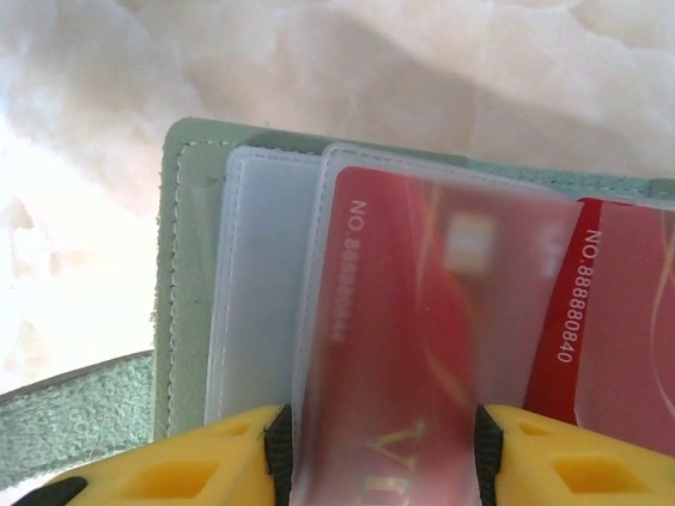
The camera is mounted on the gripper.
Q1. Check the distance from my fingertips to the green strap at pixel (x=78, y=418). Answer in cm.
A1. About 11.5 cm.

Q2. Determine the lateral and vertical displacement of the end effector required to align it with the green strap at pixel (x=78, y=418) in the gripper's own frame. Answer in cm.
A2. Left: 9.9 cm, then down: 4.2 cm.

